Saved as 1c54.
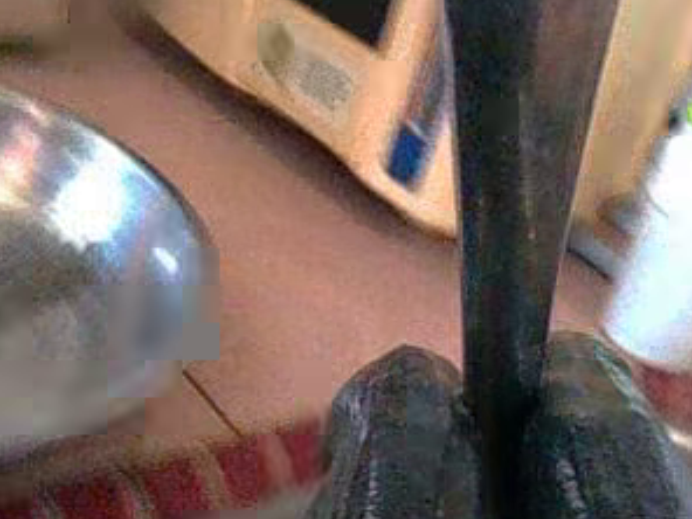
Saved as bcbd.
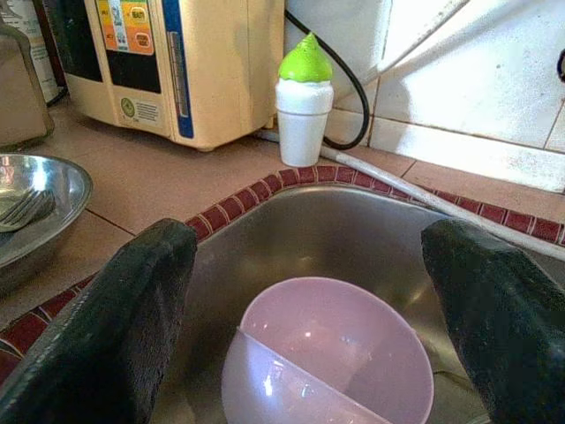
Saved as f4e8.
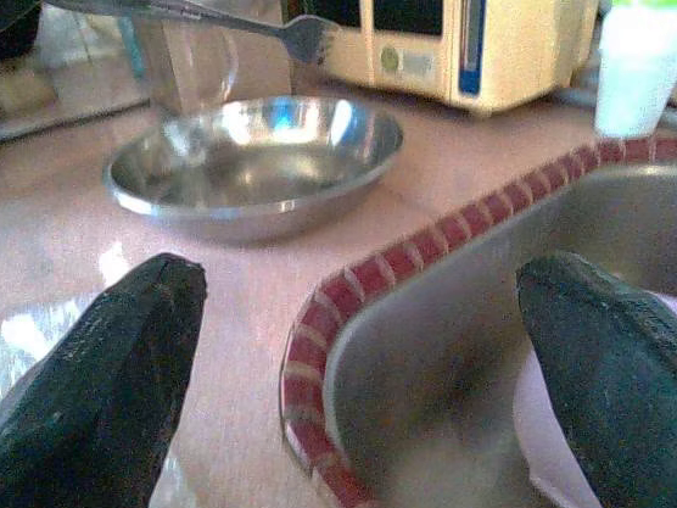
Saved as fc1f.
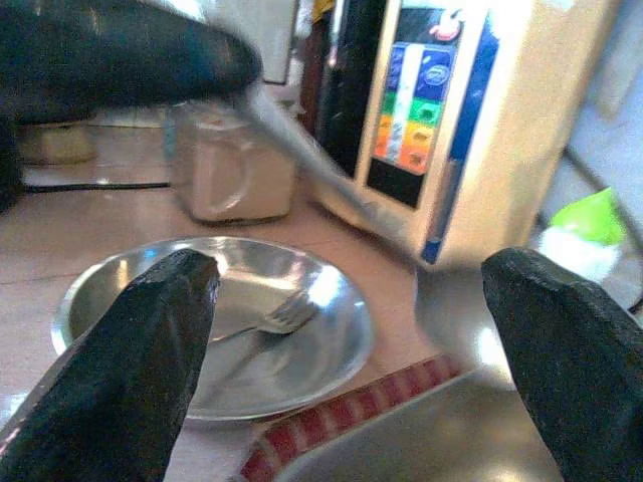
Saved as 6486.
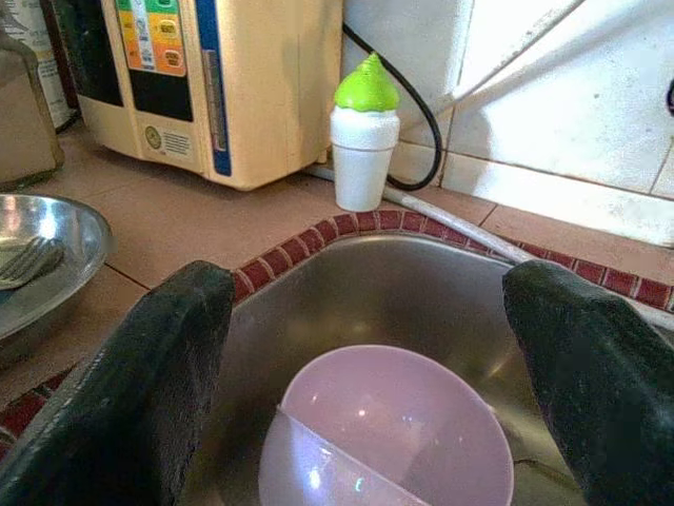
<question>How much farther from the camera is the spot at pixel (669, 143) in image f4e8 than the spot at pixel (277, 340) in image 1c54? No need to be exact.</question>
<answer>0.05 metres.</answer>
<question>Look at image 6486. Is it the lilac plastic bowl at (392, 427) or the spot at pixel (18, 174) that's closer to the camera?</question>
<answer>The lilac plastic bowl at (392, 427).</answer>
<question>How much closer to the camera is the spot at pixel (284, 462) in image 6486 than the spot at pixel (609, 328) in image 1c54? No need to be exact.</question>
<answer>0.13 metres.</answer>
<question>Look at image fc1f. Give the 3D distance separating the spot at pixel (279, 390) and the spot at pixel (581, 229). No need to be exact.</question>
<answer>0.25 metres.</answer>
